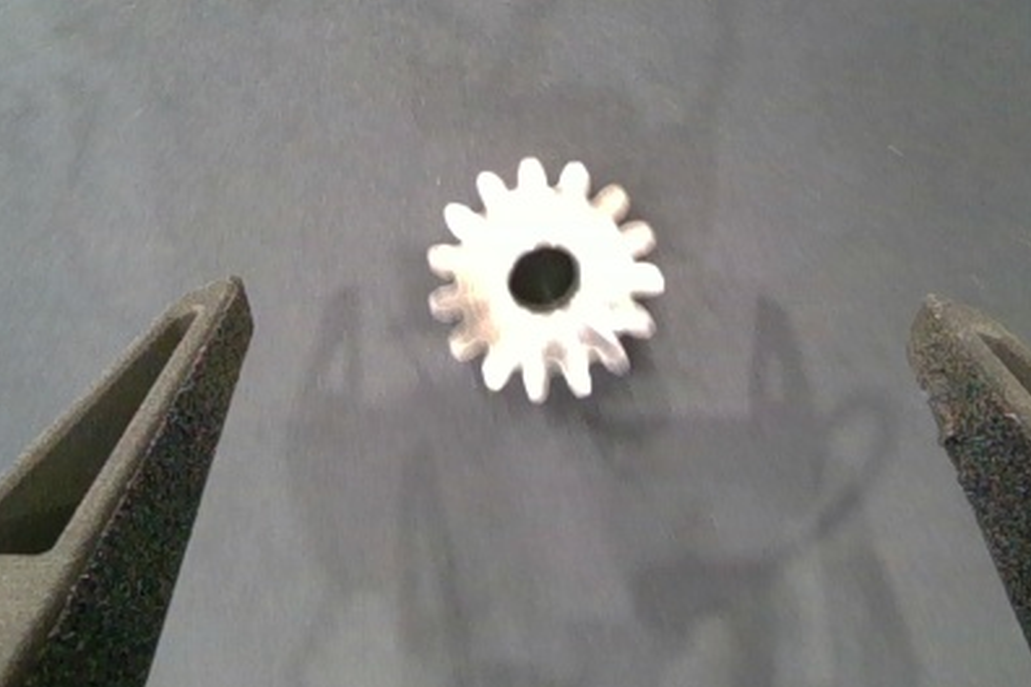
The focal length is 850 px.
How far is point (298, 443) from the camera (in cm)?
21.6
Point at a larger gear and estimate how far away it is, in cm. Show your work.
Position in the image: (545, 277)
Edge pixels: (539, 161), (550, 367)
Span in pixels = sqrt((550 - 539)^2 + (367 - 161)^2) = 206 px
Actual span ≈ 4.4 cm
Distance = focal length * actual span / span in pixels = 850 * 4.4 / 206 = 18.2 cm
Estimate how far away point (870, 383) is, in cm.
21.5
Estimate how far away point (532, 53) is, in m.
0.204
